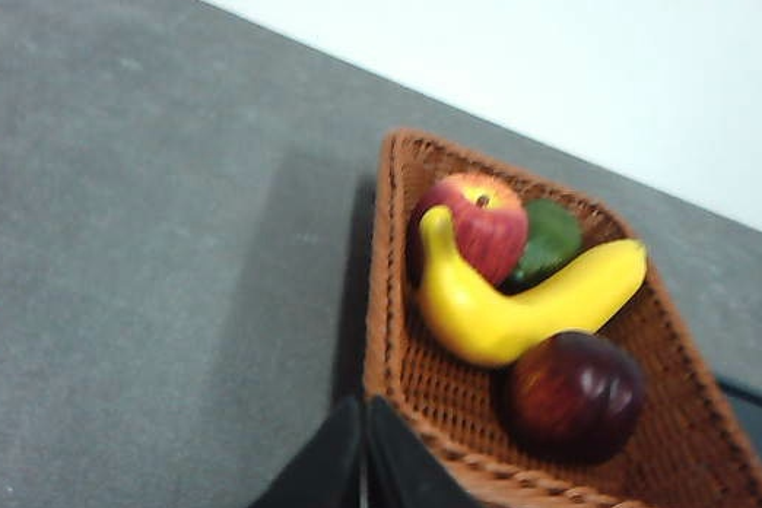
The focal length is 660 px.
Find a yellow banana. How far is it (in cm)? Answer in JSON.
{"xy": [513, 308], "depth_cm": 34.4}
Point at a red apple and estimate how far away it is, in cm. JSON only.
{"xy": [476, 219], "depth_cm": 37.0}
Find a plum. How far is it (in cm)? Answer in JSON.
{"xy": [571, 396], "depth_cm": 30.0}
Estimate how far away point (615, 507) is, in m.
0.246
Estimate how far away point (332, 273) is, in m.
0.401
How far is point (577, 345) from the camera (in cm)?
31.7
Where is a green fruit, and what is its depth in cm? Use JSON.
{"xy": [551, 241], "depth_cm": 41.7}
